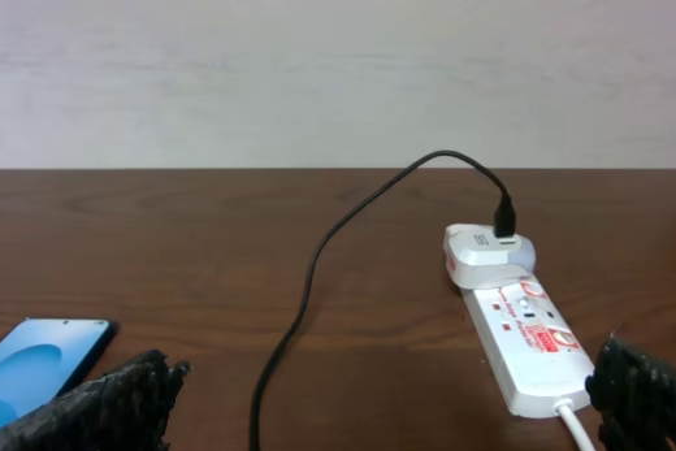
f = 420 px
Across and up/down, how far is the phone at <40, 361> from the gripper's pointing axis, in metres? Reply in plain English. The in-plane displacement from the gripper axis to the phone at <40, 361> amounts to 0.232 m to the left and 0.133 m down.
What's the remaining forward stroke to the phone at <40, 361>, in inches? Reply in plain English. Projected onto the approach axis, the distance from the fingertips to the phone at <40, 361> comes to 6.1 in.
